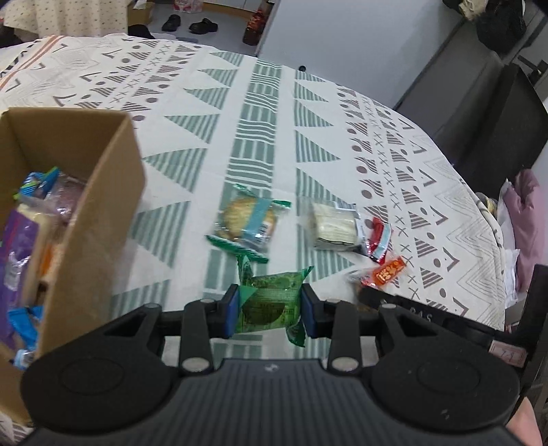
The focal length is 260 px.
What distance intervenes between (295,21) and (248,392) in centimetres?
148.6

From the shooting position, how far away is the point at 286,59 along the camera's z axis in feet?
4.030

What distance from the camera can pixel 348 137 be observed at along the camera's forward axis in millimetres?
391

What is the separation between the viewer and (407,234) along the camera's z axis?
12.83 inches

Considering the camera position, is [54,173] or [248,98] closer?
[54,173]

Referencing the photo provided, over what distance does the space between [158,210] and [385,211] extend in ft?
0.943

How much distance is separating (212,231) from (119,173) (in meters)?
0.109

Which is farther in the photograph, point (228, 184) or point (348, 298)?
point (228, 184)

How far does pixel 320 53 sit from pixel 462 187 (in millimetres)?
1184

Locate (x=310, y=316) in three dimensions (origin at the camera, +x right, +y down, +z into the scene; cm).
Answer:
(1.8, 3.8, 10.6)

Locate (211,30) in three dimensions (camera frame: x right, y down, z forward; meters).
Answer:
(-0.433, -1.449, 1.416)

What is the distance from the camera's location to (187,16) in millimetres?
1518

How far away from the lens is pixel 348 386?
5.0cm

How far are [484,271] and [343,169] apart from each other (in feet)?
1.019

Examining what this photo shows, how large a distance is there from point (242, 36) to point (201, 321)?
206.6 centimetres

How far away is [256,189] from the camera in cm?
28.0

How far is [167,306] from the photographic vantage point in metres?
0.187

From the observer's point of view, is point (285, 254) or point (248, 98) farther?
point (248, 98)

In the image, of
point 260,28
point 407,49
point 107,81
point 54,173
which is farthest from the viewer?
point 260,28

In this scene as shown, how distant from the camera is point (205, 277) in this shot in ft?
0.693

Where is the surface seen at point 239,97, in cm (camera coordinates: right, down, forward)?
(-4.9, -20.7, 36.4)

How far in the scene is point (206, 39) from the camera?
4.409 ft

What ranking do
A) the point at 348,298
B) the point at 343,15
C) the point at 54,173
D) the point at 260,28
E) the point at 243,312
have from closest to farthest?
the point at 243,312 → the point at 54,173 → the point at 348,298 → the point at 343,15 → the point at 260,28
